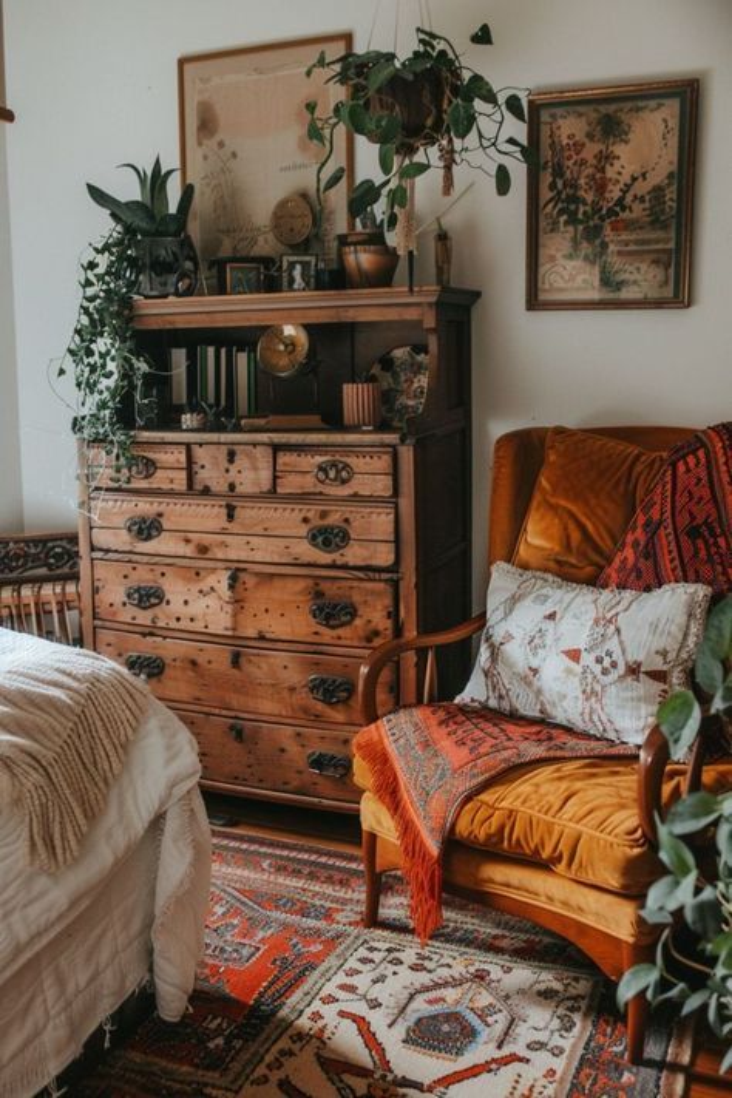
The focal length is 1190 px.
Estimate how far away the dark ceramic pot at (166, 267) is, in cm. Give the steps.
Opposite edges: (135, 267), (198, 267)
Physical size ≈ 18.7 cm
Size in the image = 198 − 135 = 63 px
Distance = focal length × physical size ÷ size in the image = 1190 × 18.7 ÷ 63 = 353.2 cm
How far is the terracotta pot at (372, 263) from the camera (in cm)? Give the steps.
Opposite edges: (339, 260), (399, 260)
Physical size ≈ 16.3 cm
Size in the image = 399 − 339 = 60 px
Distance = focal length × physical size ÷ size in the image = 1190 × 16.3 ÷ 60 = 323.3 cm
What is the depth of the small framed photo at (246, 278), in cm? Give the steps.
Opposite edges: (225, 278), (263, 278)
Physical size ≈ 11.1 cm
Size in the image = 263 − 225 = 38 px
Distance = focal length × physical size ÷ size in the image = 1190 × 11.1 ÷ 38 = 347.6 cm
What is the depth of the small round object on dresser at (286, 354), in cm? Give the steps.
Opposite edges: (284, 323), (284, 378)
Physical size ≈ 16.0 cm
Size in the image = 378 − 323 = 55 px
Distance = focal length × physical size ÷ size in the image = 1190 × 16.0 ÷ 55 = 346.2 cm
